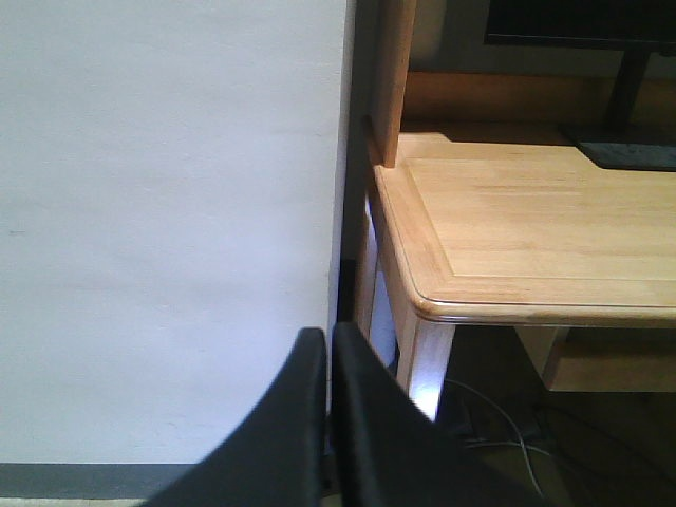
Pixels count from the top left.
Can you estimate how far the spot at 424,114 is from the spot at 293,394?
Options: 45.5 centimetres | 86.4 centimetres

86.4 centimetres

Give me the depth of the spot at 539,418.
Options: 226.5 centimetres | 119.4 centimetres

119.4 centimetres

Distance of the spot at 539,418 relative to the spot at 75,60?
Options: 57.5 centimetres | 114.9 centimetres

114.9 centimetres

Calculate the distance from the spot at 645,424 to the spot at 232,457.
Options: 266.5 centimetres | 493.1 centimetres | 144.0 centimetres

144.0 centimetres

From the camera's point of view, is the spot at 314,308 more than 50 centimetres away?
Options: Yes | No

Yes

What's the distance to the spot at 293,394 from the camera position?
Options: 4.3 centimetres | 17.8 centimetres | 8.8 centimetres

8.8 centimetres

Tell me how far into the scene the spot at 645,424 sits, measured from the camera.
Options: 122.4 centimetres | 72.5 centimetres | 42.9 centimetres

122.4 centimetres

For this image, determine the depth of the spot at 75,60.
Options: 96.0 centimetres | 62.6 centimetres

62.6 centimetres

